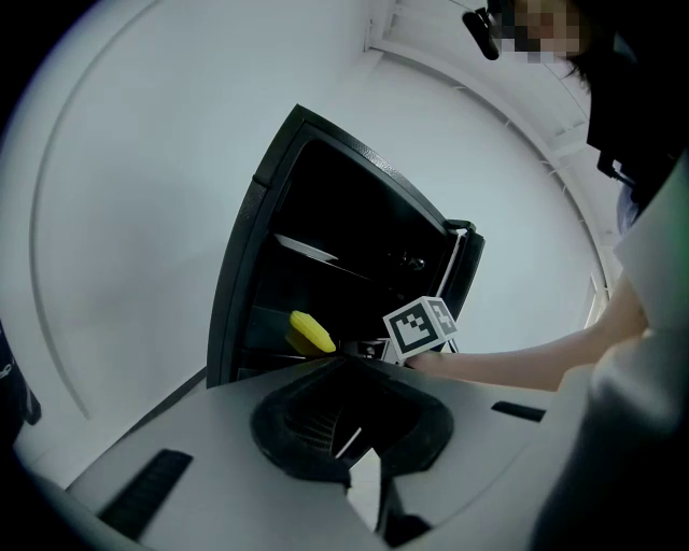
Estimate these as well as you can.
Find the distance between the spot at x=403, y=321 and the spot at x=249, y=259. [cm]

Approximately 20.4 cm.

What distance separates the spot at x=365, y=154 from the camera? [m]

It's about 0.191 m away.

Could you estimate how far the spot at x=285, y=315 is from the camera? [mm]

It's about 510 mm away.

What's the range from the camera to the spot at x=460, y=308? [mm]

The camera is 294 mm from the spot at x=460, y=308.

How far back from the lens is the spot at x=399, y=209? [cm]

I'd say 26.6 cm.

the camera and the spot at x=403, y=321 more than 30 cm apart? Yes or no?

no

